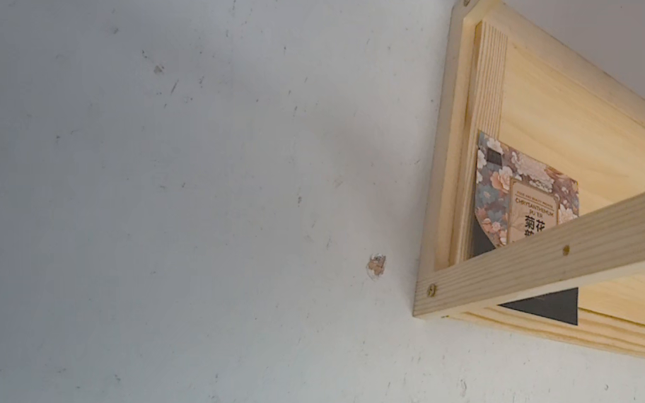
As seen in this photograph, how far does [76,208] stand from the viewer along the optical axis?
221 millimetres

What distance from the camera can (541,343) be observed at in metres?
0.265

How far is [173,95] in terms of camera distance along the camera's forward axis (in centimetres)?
24.2

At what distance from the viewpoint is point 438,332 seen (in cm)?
24.8

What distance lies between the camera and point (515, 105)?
11.24 inches

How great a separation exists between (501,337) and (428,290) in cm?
6.3

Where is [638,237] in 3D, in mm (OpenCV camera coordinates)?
(89, 9, 116)

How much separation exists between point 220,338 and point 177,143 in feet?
0.259

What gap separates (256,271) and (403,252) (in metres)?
0.073

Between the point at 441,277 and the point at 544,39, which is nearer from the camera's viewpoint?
the point at 441,277

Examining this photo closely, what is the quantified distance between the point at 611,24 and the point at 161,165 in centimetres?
34.9

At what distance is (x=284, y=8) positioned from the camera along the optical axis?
0.881ft

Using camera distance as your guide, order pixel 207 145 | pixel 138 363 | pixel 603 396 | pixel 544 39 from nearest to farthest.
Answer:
pixel 138 363
pixel 207 145
pixel 603 396
pixel 544 39

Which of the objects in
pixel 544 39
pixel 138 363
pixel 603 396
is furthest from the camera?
pixel 544 39

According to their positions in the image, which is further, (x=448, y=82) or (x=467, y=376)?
(x=448, y=82)

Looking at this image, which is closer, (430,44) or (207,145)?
(207,145)

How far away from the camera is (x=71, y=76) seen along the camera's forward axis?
23.4 centimetres

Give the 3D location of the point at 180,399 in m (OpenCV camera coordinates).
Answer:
(-0.052, 0.074, 0.212)

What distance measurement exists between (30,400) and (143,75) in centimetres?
12.1

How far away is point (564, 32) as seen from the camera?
0.337 m

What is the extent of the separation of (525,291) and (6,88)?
0.199 meters

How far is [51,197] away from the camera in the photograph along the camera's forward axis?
0.220 m

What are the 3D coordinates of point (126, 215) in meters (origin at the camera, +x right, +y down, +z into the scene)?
(-0.070, 0.007, 0.225)
